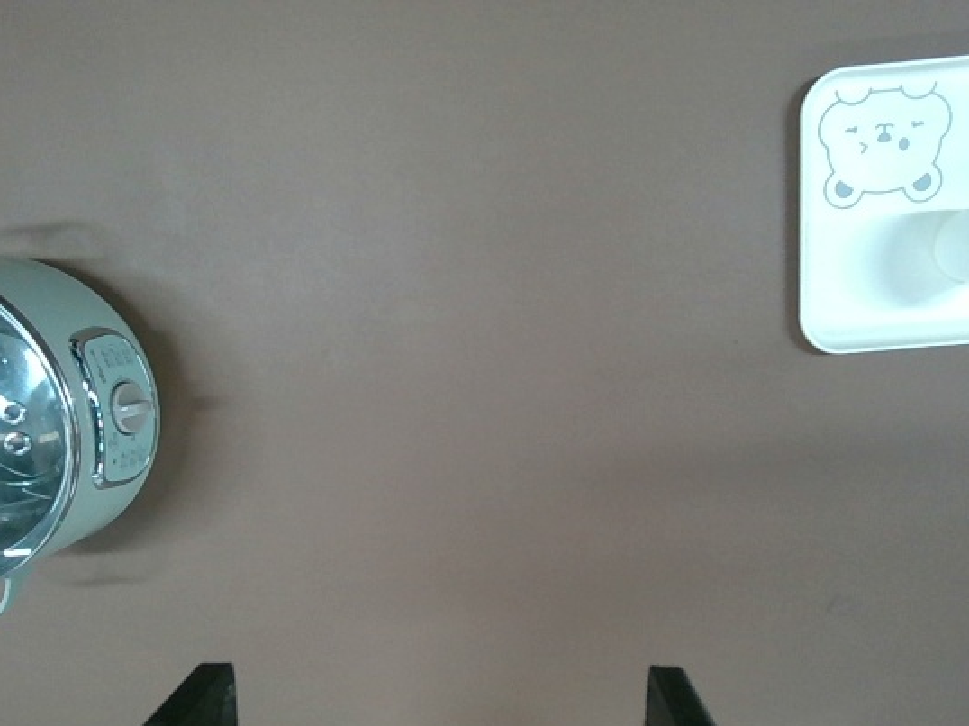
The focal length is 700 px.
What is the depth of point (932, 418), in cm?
59.6
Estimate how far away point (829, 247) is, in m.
0.569
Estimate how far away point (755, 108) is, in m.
0.553
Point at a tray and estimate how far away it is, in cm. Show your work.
Pixel: (876, 298)
Endpoints: (927, 60), (927, 344)
Size in pixels = 344 - 60 = 284 px
Real size ≈ 22.1 cm
Depth = focal length * real size / size in pixels = 700 * 22.1 / 284 = 54.5 cm
